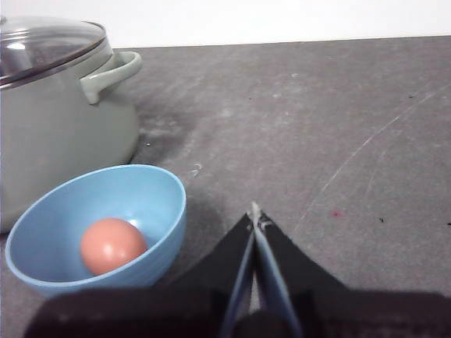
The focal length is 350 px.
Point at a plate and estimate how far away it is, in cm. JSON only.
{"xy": [149, 193], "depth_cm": 29.8}
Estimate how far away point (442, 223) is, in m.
0.285
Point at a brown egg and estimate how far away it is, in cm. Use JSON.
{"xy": [113, 244], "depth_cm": 24.9}
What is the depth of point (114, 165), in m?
0.348
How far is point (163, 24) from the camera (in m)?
0.786
